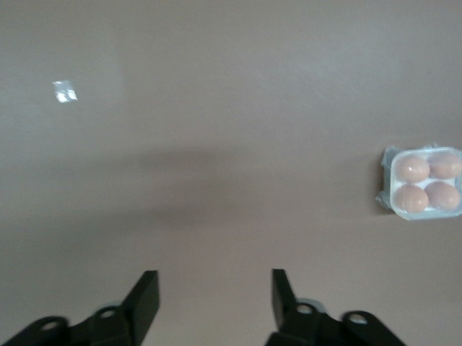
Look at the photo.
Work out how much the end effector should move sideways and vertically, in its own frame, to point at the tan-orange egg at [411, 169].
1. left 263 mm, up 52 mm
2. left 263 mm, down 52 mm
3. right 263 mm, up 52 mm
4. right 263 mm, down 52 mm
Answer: 3
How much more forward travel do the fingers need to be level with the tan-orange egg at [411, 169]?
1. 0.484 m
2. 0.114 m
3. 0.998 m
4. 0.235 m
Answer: 4
